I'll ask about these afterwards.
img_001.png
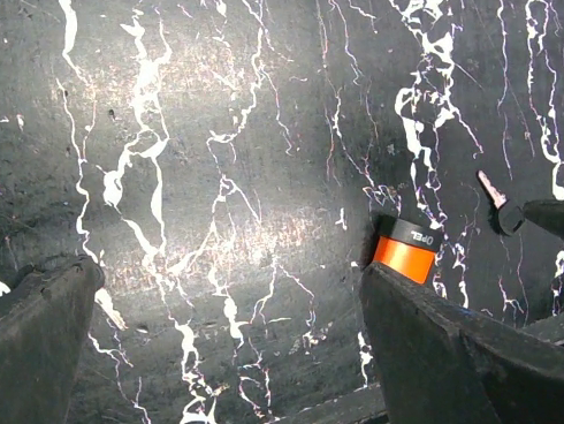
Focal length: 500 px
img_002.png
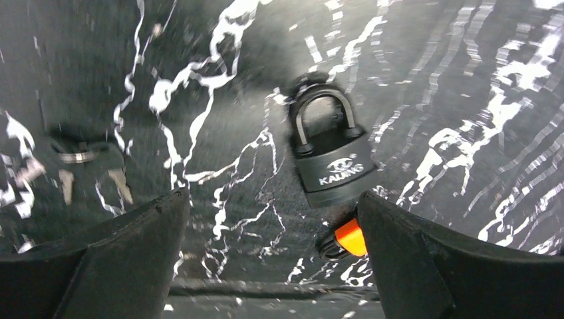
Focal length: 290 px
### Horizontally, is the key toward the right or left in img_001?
Right

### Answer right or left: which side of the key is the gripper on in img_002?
Right

